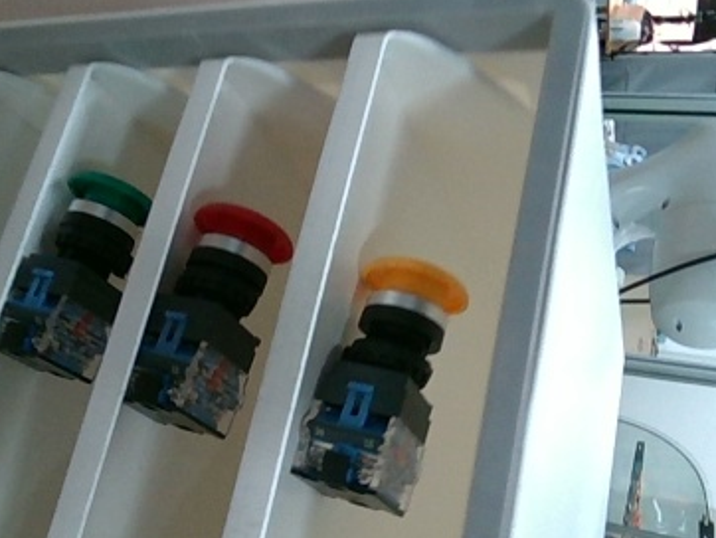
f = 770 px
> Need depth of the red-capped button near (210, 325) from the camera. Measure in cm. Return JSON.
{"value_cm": 25.2}
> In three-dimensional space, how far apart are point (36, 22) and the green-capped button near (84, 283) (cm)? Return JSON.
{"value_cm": 12.0}
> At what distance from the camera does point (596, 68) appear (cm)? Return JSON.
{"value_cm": 24.2}
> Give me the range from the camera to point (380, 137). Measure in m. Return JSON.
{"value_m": 0.263}
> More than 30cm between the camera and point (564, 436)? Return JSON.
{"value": false}
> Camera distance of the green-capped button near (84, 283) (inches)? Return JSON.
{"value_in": 11.2}
